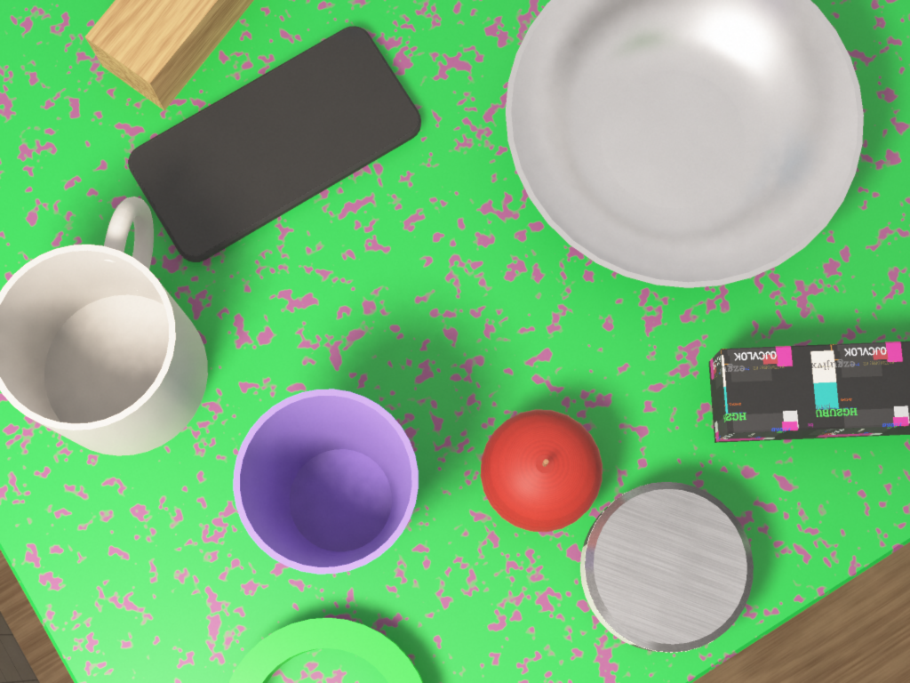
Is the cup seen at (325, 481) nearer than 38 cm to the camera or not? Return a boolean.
false

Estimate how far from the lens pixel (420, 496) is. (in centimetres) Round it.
Its depth is about 80 cm.

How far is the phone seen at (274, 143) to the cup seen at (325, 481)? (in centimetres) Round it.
Just about 19 cm.

